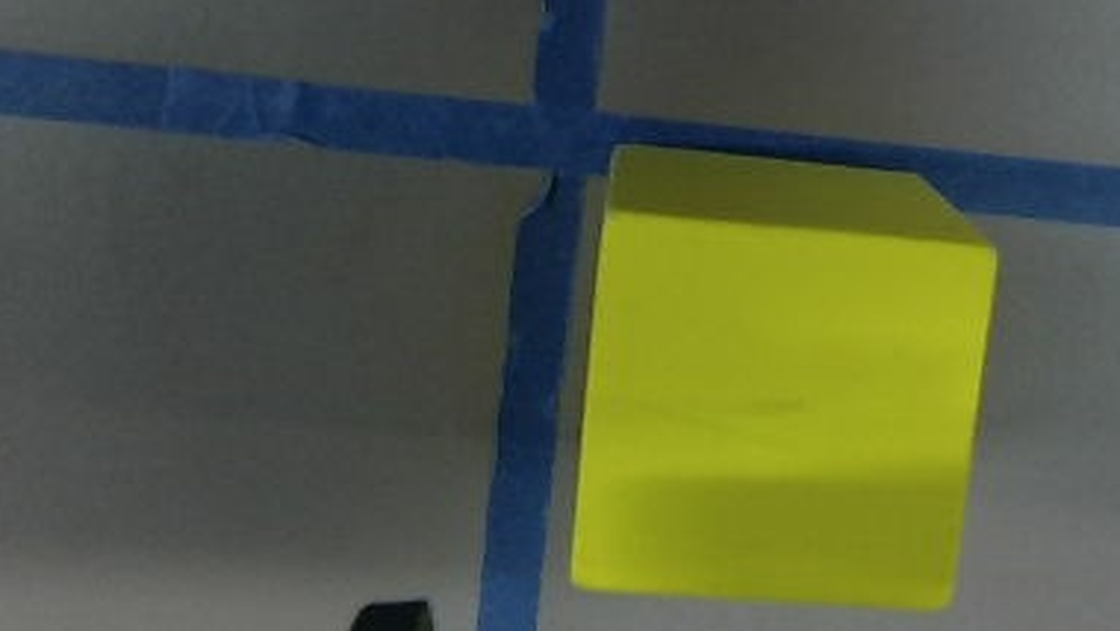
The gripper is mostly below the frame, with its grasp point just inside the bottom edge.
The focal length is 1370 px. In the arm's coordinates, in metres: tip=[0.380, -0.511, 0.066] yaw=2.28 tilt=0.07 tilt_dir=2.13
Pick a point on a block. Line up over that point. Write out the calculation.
Block: at (788, 381)
Spot straight below the gripper: (826, 569)
Offset right in the picture: about -0.004 m
Offset up in the picture: about 0.025 m
Picture right, in the arm's axes = (cos(yaw), sin(yaw)) = (cos(2.28), sin(2.28)) = (-0.651, 0.759)
Picture up, in the arm's axes = (-sin(yaw), cos(yaw)) = (-0.759, -0.651)
Move = offset right * picture right + offset up * picture up = -0.004 * (-0.651, 0.759) + 0.025 * (-0.759, -0.651) = (-0.016, -0.019) m
Target = tip + move = (0.380, -0.511) + (-0.016, -0.019) = (0.364, -0.530) m
Distance to move = sqrt((-0.016)^2 + (-0.019)^2) = 0.025 m
Lined up before moving (within 0.02 m)? 0.025 >= 0.02, so no
